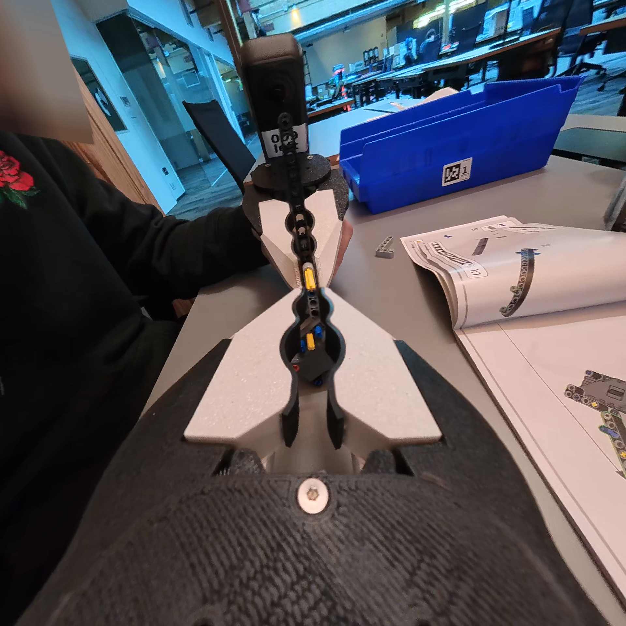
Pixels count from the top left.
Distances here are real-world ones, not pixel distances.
spatial distance pixel (x=430, y=65) to pixel (x=602, y=352) = 419.3 cm.
pixel (x=465, y=265) camera depth = 21.1 cm.
pixel (x=303, y=341) depth = 16.7 cm.
pixel (x=529, y=239) z-depth = 23.4 cm.
sensor-to-pixel (x=602, y=352) distance = 16.9 cm.
